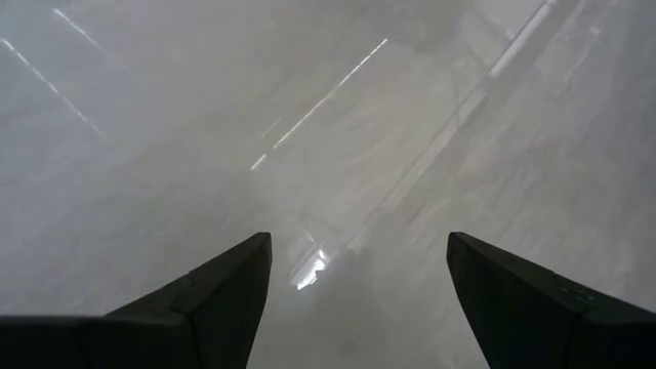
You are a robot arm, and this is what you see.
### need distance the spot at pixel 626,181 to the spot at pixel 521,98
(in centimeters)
~9.1 cm

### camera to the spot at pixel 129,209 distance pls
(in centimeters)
It's roughly 14.5 cm from the lens.

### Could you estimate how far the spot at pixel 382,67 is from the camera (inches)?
I'd estimate 7.5 in.

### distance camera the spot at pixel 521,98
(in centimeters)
21.1 cm, roughly.

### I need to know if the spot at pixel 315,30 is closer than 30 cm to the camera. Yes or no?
Yes

